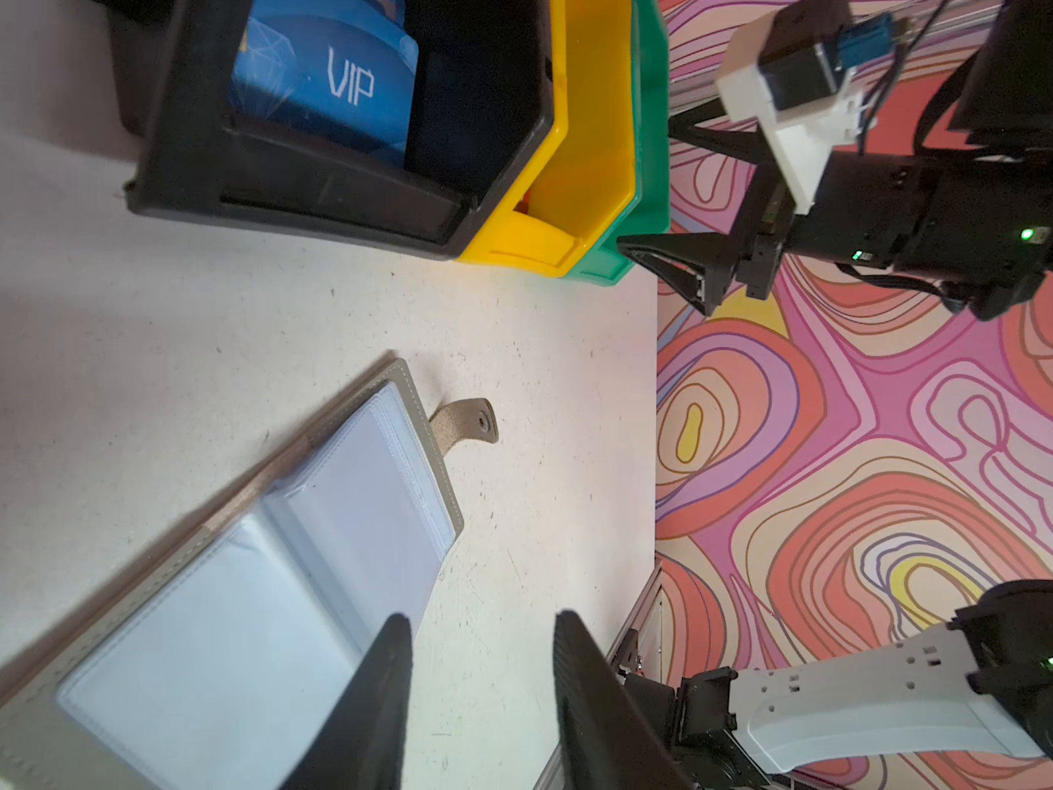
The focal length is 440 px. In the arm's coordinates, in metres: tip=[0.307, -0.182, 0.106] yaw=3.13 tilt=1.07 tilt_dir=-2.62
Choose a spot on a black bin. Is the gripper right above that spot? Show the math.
Black bin: at (326, 197)
Spot straight below the gripper: (245, 560)
Error right in the image ≈ 0.007 m
Error up in the image ≈ 0.103 m
Image right, in the arm's axes = (cos(yaw), sin(yaw)) = (cos(3.13), sin(3.13)) = (-1.000, 0.012)
Image up, in the arm's axes = (-sin(yaw), cos(yaw)) = (-0.012, -1.000)
Move = error right · image right + error up · image up = 0.007 · (-1.000, 0.012) + 0.103 · (-0.012, -1.000) = (-0.008, -0.103) m
New position = tip + move = (0.307, -0.182) + (-0.008, -0.103) = (0.299, -0.285) m
Length of the move = √((-0.008)² + (-0.103)²) = 0.103 m
Lined up (within 0.02 m)? 0.103 ≥ 0.02, so no
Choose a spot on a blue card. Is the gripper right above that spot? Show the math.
Blue card: at (341, 75)
Spot straight below the gripper: (245, 560)
Error right in the image ≈ 0.025 m
Error up in the image ≈ 0.151 m
Image right, in the arm's axes = (cos(yaw), sin(yaw)) = (cos(3.13), sin(3.13)) = (-1.000, 0.012)
Image up, in the arm's axes = (-sin(yaw), cos(yaw)) = (-0.012, -1.000)
Move = error right · image right + error up · image up = 0.025 · (-1.000, 0.012) + 0.151 · (-0.012, -1.000) = (-0.027, -0.151) m
New position = tip + move = (0.307, -0.182) + (-0.027, -0.151) = (0.280, -0.333) m
Length of the move = √((-0.027)² + (-0.151)²) = 0.153 m
Lined up (within 0.02 m)? 0.153 ≥ 0.02, so no
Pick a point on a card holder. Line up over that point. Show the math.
Card holder: at (256, 582)
Spot straight below the gripper: (245, 560)
Error right in the image ≈ 0.004 m
Error up in the image ≈ -0.008 m
Image right, in the arm's axes = (cos(yaw), sin(yaw)) = (cos(3.13), sin(3.13)) = (-1.000, 0.012)
Image up, in the arm's axes = (-sin(yaw), cos(yaw)) = (-0.012, -1.000)
Move = error right · image right + error up · image up = 0.004 · (-1.000, 0.012) + (-0.008) · (-0.012, -1.000) = (-0.004, 0.008) m
New position = tip + move = (0.307, -0.182) + (-0.004, 0.008) = (0.303, -0.174) m
Length of the move = √((-0.004)² + 0.008²) = 0.009 m
Lined up before the move (within 0.02 m)? 0.009 < 0.02, so yes
